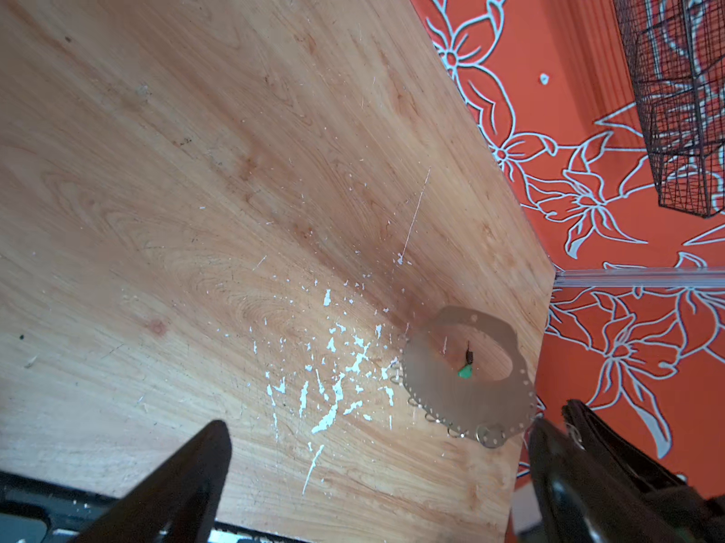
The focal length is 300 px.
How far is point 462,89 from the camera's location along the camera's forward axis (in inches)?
24.22

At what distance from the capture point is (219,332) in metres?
0.310

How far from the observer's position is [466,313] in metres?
0.580

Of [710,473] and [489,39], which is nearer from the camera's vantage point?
[489,39]

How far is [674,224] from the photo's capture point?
2.103 feet

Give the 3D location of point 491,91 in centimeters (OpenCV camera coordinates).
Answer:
(26.1, -34.0, 59.3)

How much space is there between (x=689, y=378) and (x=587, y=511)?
35.46 inches

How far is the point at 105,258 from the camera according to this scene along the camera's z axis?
259 mm

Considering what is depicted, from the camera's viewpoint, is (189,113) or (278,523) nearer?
(189,113)

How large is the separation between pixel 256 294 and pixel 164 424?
0.132 m

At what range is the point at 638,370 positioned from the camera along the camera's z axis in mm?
713

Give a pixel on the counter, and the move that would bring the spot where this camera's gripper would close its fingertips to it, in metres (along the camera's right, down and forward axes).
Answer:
(171, 188), offset (-0.180, -0.120, 0.192)

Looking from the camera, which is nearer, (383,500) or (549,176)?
(383,500)

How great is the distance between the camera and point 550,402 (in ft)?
2.622

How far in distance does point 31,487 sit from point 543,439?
0.337 meters

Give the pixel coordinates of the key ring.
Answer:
(434,385)

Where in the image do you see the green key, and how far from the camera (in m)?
(466, 372), 0.569 m

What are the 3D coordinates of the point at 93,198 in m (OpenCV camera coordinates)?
(-0.217, -0.055, 0.255)

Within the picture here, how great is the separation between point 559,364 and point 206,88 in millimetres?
970

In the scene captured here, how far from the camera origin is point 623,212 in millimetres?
673
